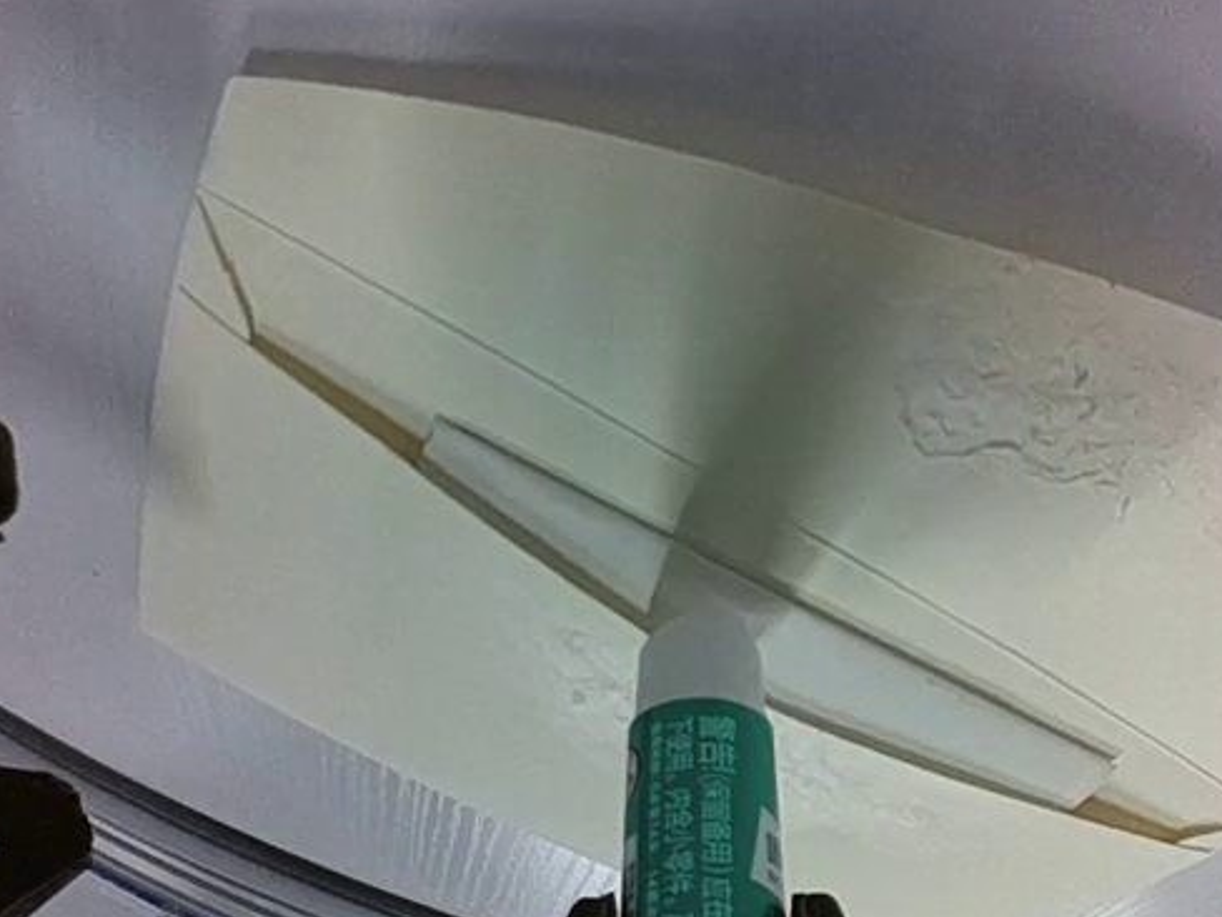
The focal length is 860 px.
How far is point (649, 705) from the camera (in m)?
0.11
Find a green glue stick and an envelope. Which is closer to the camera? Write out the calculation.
Green glue stick: pixel (702, 848), depth: about 9.0 cm
Envelope: pixel (1047, 519), depth: about 11.2 cm
Depths: 9.0 < 11.2
Closer: green glue stick
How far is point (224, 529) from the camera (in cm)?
13.6
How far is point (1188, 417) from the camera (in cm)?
9.9
